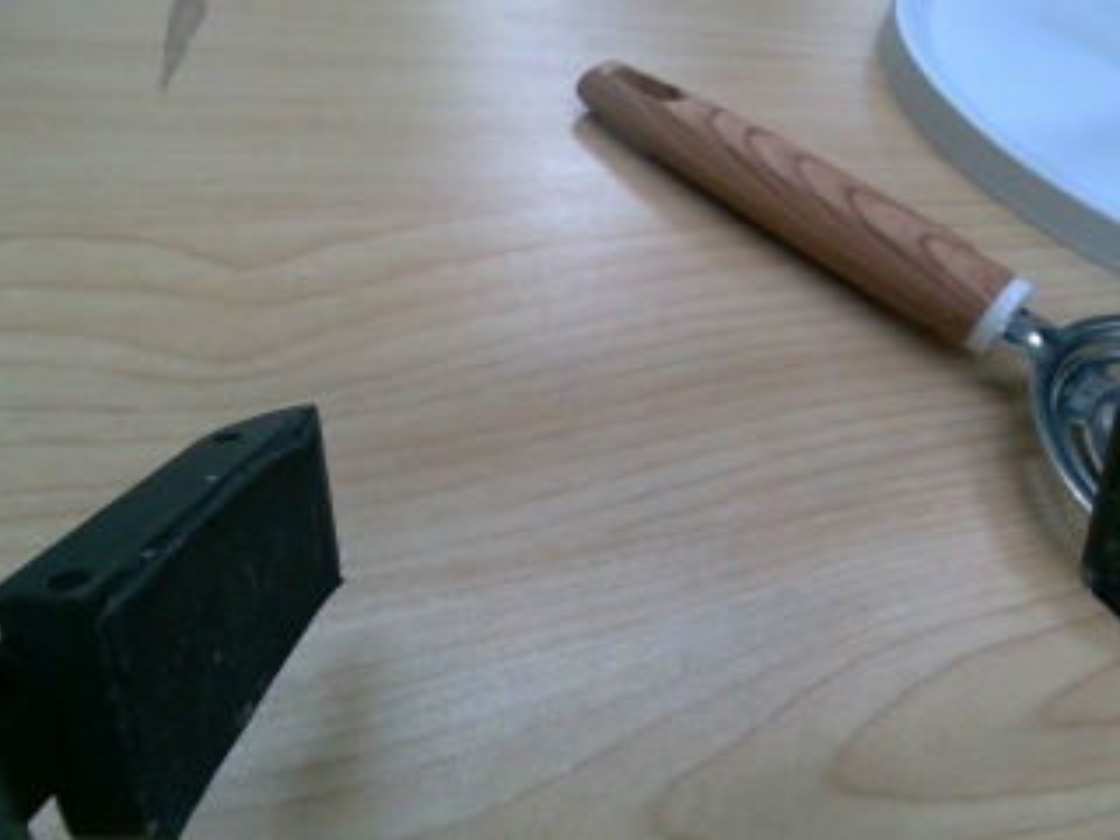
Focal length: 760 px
**Question:** How much is the width of the handle @ column 890, row 253? (Unit: cm) Return JSON.
**Answer:** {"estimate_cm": 1.8}

**Question:** Distance of the wood-handled scoop @ column 1118, row 362 from the lens? (Unit: cm) Return JSON.
**Answer:** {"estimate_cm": 16.0}

**Question:** Could you work out the distance between the wood-handled scoop @ column 1118, row 362 and the handle @ column 890, row 253? (Unit: cm) Return JSON.
**Answer:** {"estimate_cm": 5.3}

